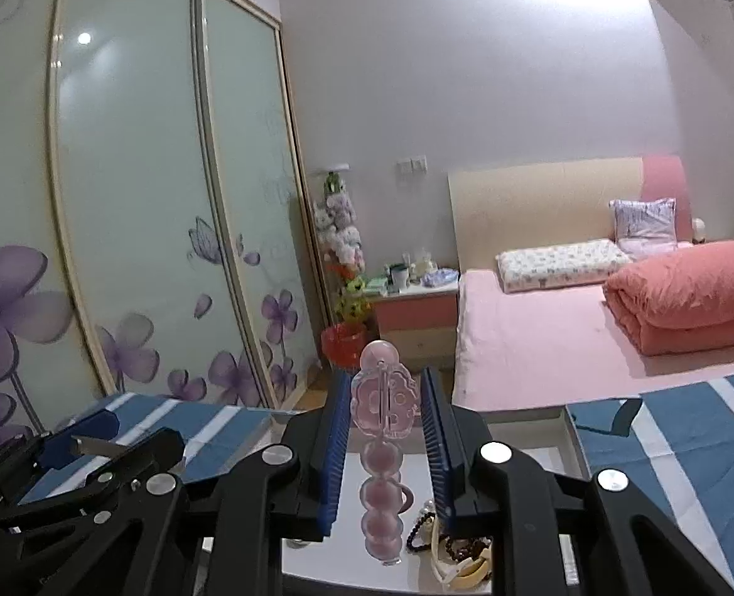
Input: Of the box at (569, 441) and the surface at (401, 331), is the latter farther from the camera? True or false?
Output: true
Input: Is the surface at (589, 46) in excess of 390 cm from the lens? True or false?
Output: false
